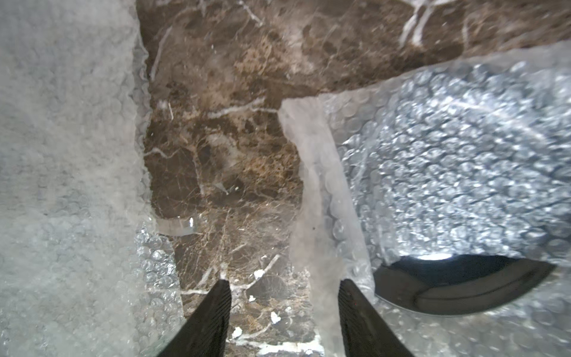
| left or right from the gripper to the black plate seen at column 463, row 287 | Right. |
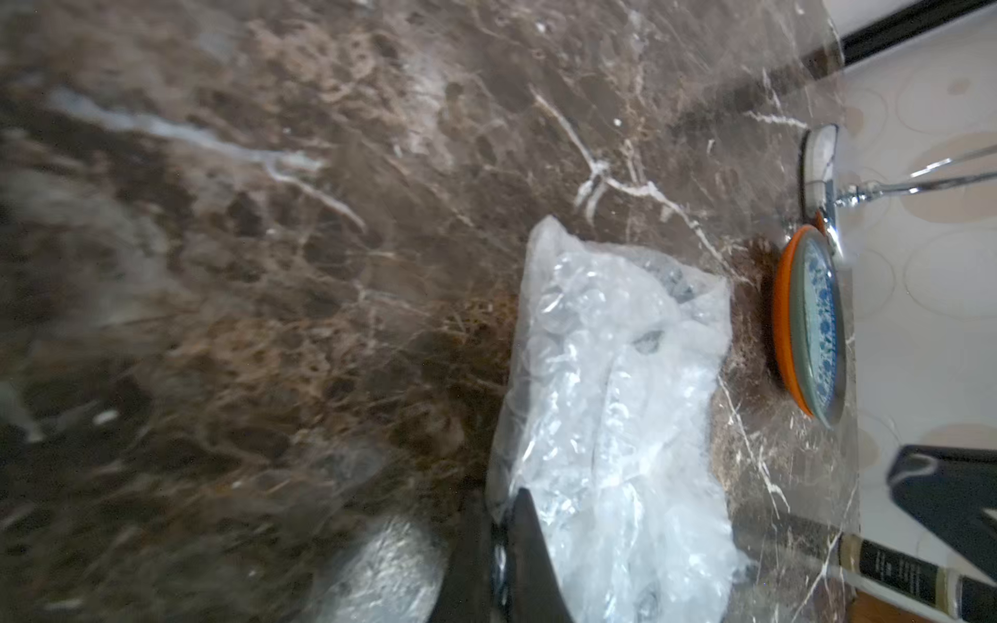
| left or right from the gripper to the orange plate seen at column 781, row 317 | Right. |
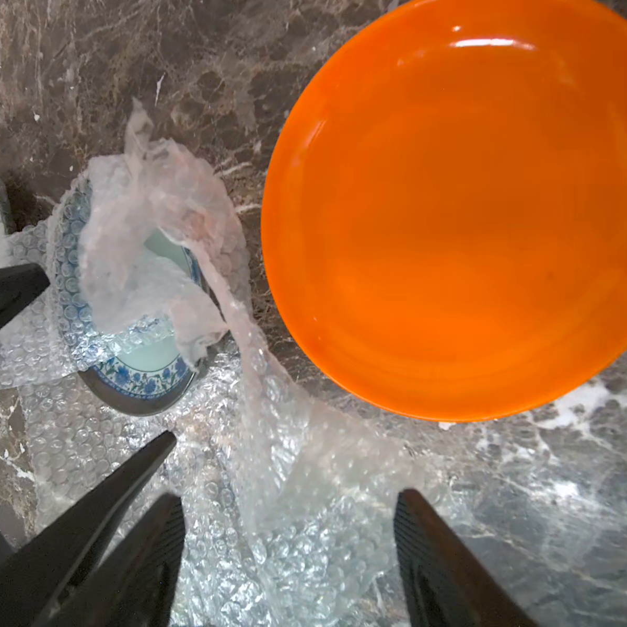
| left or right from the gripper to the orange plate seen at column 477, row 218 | Right. |
